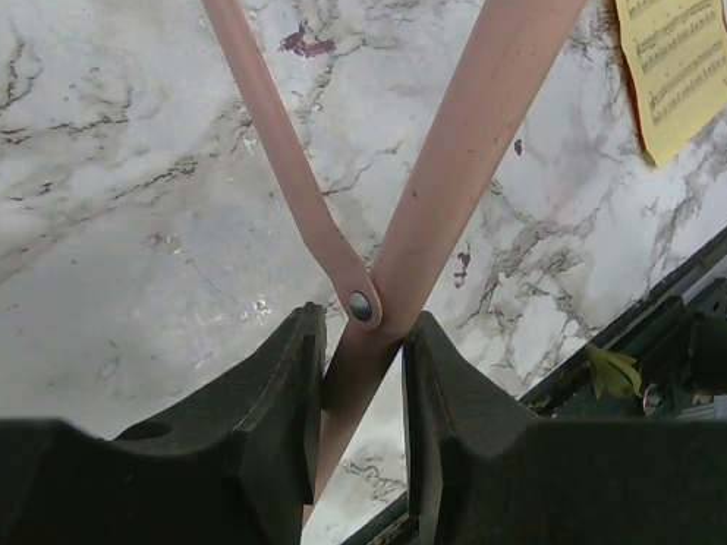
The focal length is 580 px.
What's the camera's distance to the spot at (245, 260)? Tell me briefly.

It's roughly 22.0 centimetres from the lens.

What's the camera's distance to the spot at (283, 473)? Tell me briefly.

It's roughly 9.5 centimetres from the lens.

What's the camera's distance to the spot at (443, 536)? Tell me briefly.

It's roughly 6.0 centimetres from the lens.

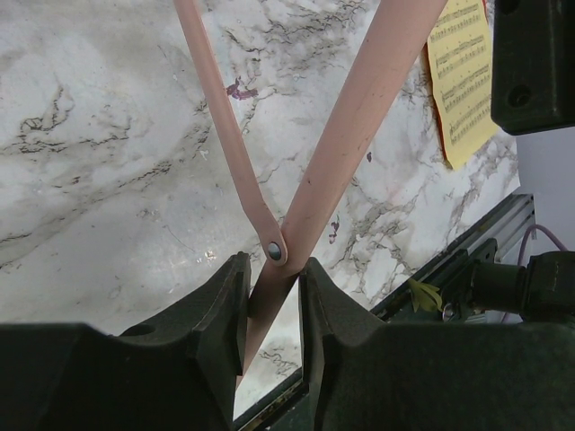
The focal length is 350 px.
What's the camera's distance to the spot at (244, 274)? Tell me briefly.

It's roughly 12.8 centimetres from the lens.

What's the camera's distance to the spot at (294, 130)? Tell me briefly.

It's roughly 26.5 centimetres from the lens.

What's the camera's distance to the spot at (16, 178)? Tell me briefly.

It's roughly 15.3 centimetres from the lens.

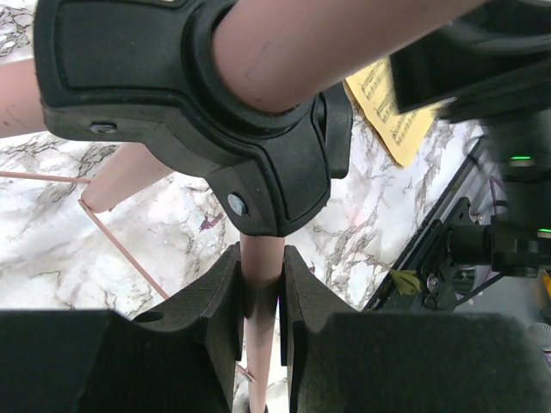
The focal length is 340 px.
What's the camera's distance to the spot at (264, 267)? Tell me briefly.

It's roughly 10.7 centimetres from the lens.

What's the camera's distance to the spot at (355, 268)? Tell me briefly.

It's roughly 42.1 centimetres from the lens.

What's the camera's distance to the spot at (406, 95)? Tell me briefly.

It's roughly 23.6 centimetres from the lens.

